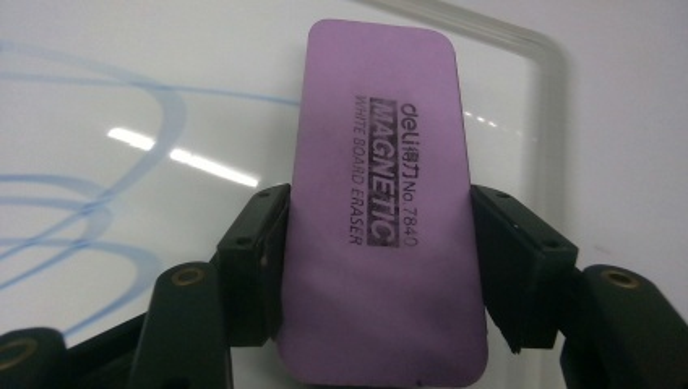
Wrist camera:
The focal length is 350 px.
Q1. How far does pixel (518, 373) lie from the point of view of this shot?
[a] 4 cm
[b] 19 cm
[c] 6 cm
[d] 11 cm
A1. [d] 11 cm

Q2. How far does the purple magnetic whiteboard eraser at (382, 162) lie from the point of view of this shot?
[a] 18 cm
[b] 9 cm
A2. [b] 9 cm

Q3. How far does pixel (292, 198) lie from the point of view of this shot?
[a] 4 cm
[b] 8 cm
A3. [b] 8 cm

